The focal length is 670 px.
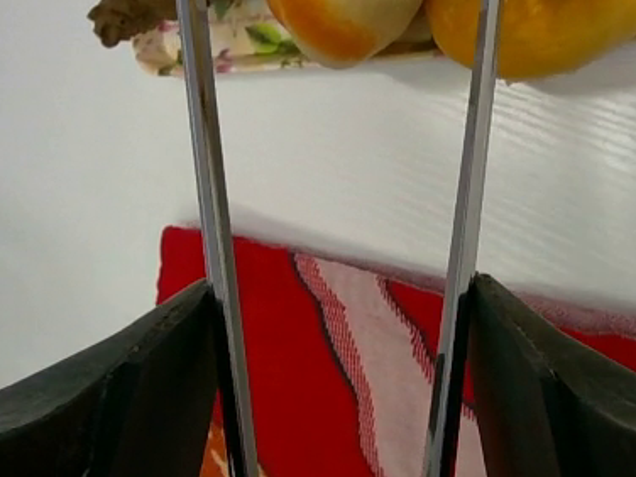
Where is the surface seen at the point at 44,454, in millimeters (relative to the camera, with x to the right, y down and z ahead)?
(-27, 22, 70)

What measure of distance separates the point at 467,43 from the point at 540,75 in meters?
0.029

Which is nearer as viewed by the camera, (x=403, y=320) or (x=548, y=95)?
(x=548, y=95)

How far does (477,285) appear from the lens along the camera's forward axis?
13.4 centimetres

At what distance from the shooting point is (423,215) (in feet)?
0.955

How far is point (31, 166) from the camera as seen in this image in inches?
18.76

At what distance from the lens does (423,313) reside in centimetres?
28.2

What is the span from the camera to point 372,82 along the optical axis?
0.991 feet

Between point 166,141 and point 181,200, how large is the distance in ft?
0.118

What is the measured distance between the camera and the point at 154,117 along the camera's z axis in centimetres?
39.4

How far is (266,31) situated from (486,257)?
0.527ft

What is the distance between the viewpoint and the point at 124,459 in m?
0.091

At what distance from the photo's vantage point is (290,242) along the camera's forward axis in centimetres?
33.8

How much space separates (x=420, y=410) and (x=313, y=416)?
60mm

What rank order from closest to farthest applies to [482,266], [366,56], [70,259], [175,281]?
[366,56]
[482,266]
[175,281]
[70,259]

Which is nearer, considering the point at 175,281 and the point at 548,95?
the point at 548,95

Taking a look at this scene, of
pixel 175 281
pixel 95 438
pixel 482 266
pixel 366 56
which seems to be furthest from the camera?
pixel 175 281

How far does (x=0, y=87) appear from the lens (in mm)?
494

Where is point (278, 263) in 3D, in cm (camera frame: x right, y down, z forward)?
(-1.8, 1.1, 32.5)

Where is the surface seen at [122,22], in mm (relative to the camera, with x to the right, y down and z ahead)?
(-87, -97, 302)

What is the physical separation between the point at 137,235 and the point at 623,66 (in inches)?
11.35

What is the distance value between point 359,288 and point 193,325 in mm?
182
